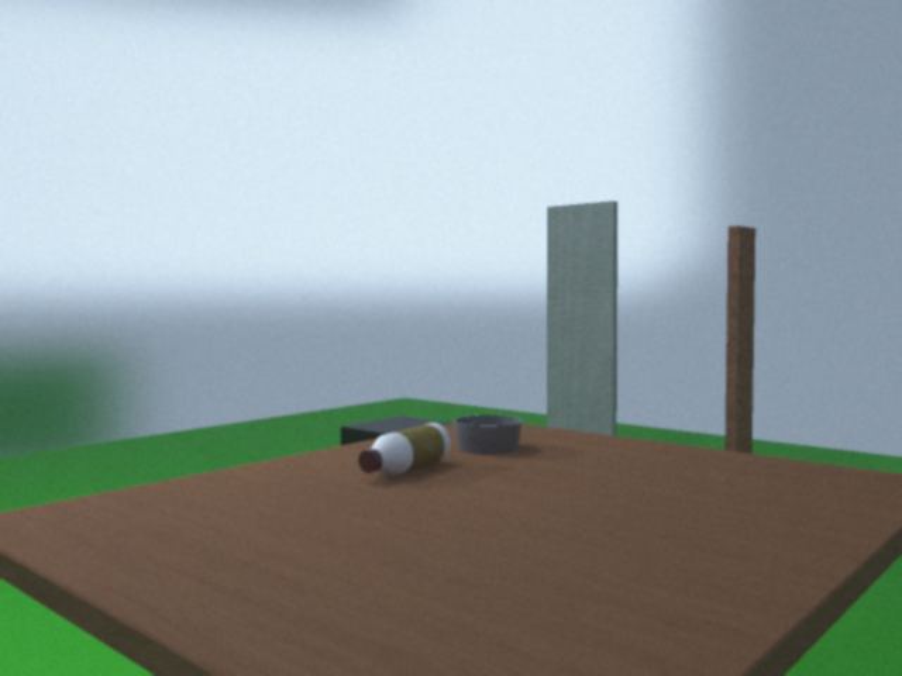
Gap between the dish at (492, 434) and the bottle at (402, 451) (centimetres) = 6.3 cm
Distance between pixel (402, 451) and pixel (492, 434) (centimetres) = 18.9 cm
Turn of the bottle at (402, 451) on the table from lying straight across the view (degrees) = 57°
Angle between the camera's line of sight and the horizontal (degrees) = 3°
